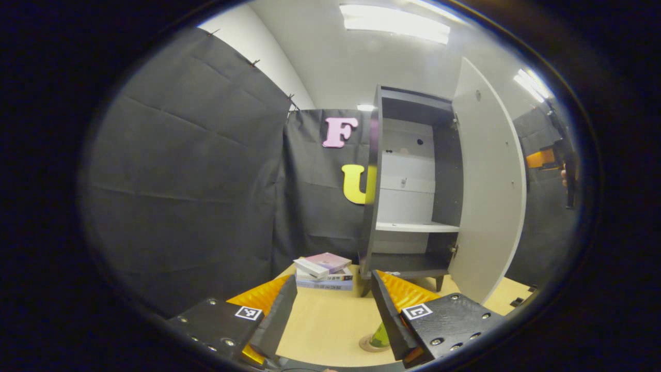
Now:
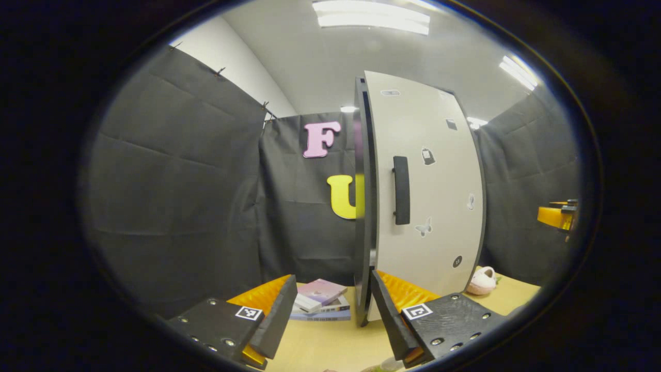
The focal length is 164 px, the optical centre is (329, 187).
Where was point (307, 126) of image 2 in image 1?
[327, 119]
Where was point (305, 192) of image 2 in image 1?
[321, 176]
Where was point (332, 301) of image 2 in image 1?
[338, 271]
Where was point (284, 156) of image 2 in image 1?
[305, 144]
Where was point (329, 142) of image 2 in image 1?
[347, 136]
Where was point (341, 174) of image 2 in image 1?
[355, 164]
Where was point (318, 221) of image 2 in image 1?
[331, 203]
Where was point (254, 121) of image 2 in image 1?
[281, 110]
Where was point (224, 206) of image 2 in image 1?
[249, 181]
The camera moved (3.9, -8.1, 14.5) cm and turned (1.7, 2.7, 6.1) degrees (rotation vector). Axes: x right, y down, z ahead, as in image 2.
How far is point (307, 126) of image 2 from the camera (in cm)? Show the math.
In image 1: (327, 119)
Lens distortion: too large to triangulate
Depth by eye ~ 130.8 cm
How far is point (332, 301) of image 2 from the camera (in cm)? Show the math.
In image 1: (338, 271)
Lens distortion: too large to triangulate
Depth by eye ~ 53.1 cm
